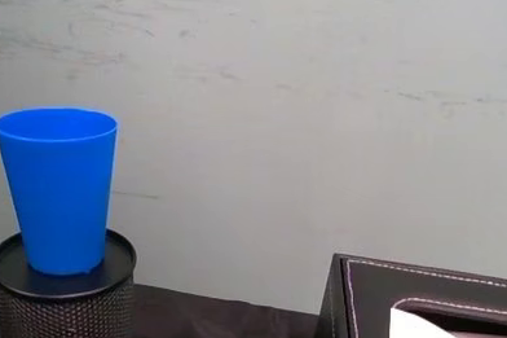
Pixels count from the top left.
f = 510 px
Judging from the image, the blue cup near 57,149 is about 96 millimetres long.
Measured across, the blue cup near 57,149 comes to 50 millimetres.
